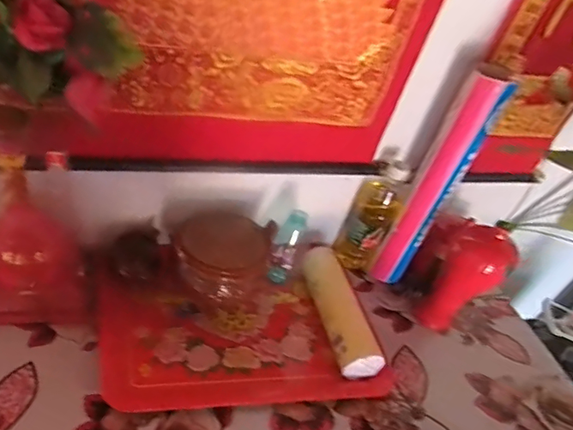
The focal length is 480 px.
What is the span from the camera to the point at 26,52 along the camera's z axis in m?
0.512

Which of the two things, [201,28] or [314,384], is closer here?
[201,28]

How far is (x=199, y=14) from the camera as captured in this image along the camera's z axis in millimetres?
632

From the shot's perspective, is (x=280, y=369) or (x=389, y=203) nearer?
(x=280, y=369)

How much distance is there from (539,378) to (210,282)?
0.538 m

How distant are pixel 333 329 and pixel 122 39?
0.503 metres

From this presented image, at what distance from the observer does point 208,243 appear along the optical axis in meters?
0.727

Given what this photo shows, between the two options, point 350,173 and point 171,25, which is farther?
point 350,173

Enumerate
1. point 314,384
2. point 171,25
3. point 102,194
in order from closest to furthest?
point 171,25 → point 314,384 → point 102,194

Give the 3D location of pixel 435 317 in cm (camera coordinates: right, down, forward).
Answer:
(23.7, 17.5, 83.9)

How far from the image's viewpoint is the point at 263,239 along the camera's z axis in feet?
2.452

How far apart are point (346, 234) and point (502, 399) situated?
0.355 m

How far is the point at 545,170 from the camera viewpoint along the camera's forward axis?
987mm

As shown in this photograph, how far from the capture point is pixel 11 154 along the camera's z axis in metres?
0.557

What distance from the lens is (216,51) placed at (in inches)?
26.11

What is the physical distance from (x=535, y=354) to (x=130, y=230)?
694mm

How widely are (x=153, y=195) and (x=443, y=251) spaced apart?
494mm

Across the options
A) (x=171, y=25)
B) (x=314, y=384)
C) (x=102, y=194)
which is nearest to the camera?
(x=171, y=25)

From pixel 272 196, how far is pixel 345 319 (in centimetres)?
23.8

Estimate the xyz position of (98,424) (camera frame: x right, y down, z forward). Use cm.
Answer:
(-24.8, 27.7, 57.1)

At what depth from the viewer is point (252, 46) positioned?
674mm

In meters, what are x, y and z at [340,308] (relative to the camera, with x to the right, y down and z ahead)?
(0.081, 0.154, 0.790)

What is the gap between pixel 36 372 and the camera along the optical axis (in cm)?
60.6
